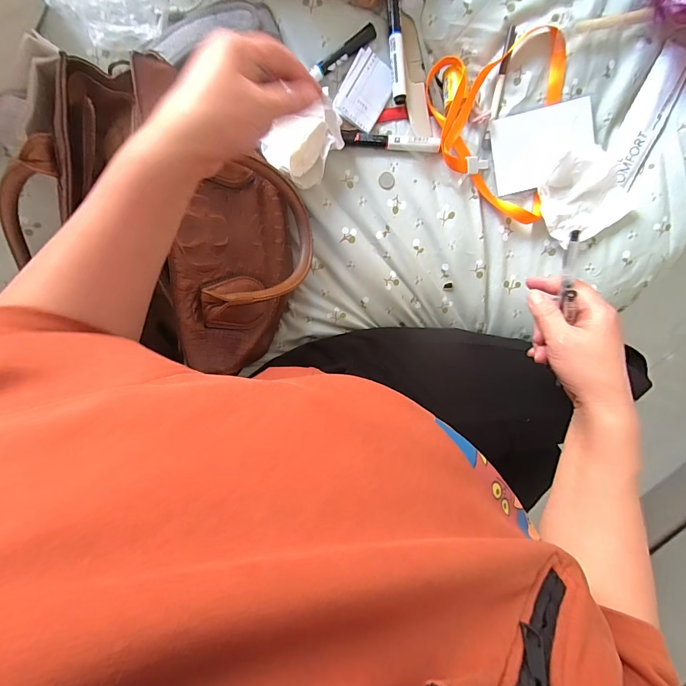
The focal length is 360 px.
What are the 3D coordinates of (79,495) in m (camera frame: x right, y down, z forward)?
(-0.085, 0.049, 0.116)

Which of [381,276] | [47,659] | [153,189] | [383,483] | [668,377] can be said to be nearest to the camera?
[47,659]

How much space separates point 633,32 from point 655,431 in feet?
4.43

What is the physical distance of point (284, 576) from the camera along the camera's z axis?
0.11 metres

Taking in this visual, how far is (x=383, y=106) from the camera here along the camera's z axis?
43.7cm

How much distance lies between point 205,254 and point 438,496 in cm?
30.7

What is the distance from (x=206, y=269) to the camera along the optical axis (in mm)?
366

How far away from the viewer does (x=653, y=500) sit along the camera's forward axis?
4.188 feet

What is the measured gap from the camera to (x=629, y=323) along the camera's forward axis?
140.6 centimetres

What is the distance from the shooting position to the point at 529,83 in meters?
0.43

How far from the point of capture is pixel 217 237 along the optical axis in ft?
1.22

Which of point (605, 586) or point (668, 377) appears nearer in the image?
point (605, 586)

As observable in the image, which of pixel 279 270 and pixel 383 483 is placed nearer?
pixel 383 483

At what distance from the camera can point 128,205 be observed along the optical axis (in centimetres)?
24.4

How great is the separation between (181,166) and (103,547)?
240 millimetres

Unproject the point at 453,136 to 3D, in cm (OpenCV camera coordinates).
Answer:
(13.4, -24.9, 43.3)

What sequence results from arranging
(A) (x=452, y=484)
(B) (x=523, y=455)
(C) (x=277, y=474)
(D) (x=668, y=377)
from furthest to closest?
1. (D) (x=668, y=377)
2. (B) (x=523, y=455)
3. (A) (x=452, y=484)
4. (C) (x=277, y=474)

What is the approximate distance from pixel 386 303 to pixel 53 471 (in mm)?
427

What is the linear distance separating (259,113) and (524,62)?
1.201 ft

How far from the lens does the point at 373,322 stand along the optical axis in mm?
516

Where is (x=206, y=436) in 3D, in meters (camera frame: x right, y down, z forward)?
(-0.059, 0.040, 0.155)

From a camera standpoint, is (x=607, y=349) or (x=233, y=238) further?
(x=233, y=238)

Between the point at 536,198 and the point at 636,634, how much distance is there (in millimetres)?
441
